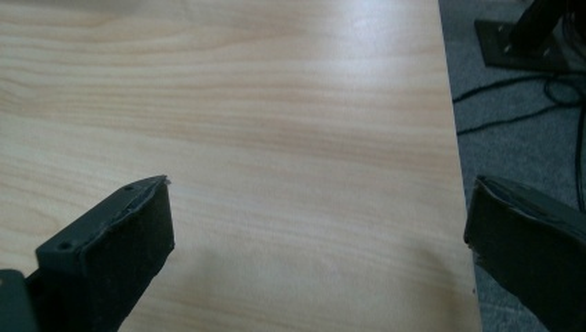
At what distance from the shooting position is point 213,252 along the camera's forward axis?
109 mm

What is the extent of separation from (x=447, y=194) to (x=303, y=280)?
67 millimetres

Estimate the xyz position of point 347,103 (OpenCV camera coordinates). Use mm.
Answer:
(27, -31, 148)

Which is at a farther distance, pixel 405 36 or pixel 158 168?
pixel 405 36

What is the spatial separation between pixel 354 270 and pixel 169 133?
3.95 inches

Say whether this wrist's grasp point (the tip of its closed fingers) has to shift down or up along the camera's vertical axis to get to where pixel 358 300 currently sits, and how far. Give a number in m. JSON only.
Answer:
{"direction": "down", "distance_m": 0.038}

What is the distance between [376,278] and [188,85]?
128 mm

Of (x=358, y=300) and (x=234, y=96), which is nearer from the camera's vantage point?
(x=358, y=300)

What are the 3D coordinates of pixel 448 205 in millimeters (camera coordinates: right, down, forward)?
(61, 16, 117)

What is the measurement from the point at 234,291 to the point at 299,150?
0.206 feet

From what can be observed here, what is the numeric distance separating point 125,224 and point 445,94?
5.88 inches

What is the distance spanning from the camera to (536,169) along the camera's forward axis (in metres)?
0.999

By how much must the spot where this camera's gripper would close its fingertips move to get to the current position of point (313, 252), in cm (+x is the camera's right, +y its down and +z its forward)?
(-0.1, 2.5, -0.4)

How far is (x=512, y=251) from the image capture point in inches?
2.80

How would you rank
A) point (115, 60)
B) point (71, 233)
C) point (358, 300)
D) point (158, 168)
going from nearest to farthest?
point (71, 233), point (358, 300), point (158, 168), point (115, 60)

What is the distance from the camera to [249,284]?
10.3cm

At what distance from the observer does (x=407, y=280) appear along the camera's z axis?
10.3 centimetres

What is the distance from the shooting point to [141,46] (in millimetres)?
175

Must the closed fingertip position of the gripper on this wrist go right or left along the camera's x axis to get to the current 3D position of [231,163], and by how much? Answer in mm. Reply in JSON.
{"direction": "left", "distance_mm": 35}

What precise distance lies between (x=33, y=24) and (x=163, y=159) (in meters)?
0.149

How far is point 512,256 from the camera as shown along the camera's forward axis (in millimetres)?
71

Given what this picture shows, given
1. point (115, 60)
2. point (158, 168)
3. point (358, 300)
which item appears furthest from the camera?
point (115, 60)

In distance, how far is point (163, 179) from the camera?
84mm

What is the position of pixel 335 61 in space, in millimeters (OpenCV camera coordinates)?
(23, -57, 165)

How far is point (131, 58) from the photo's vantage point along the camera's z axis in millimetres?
169

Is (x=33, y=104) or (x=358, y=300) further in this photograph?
(x=33, y=104)

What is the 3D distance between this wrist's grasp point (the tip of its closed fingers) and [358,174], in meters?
0.023
